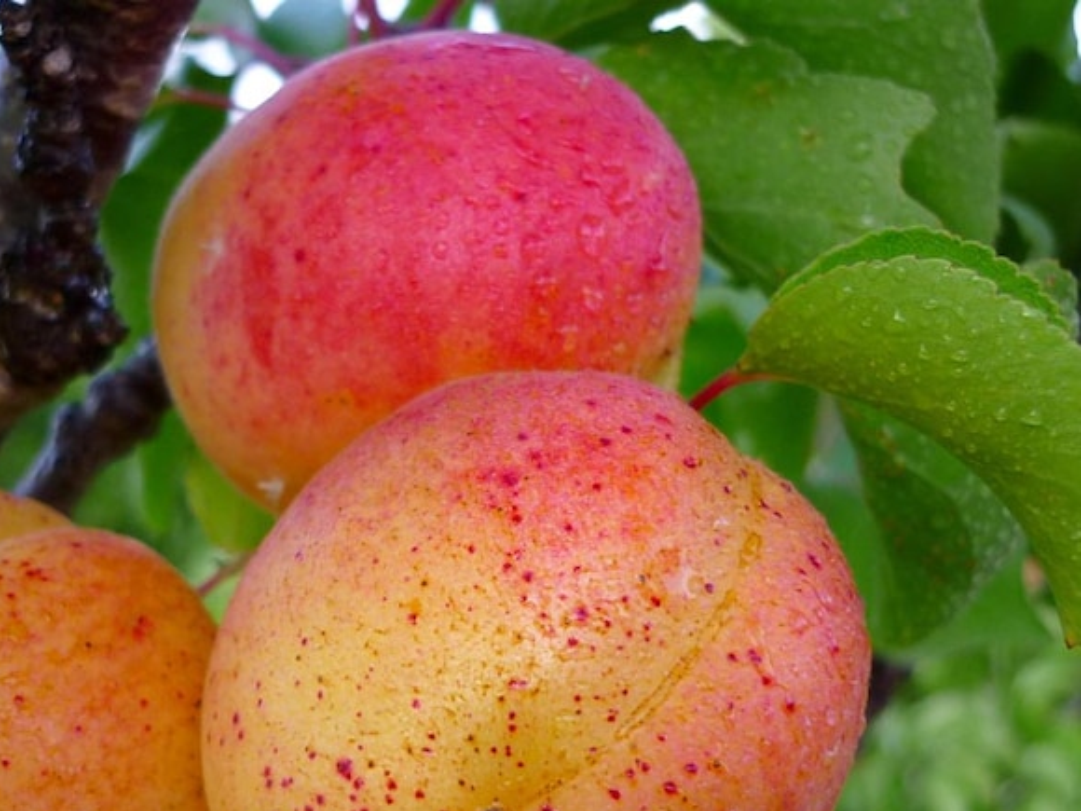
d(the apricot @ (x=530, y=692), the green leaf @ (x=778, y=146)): 7.1 cm
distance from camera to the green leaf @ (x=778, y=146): 20.7 cm
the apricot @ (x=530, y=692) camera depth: 16.2 cm
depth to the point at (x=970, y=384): 16.7 cm
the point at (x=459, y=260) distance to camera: 18.2 cm
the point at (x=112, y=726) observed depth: 17.9 cm
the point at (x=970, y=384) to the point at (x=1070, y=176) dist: 13.1 cm
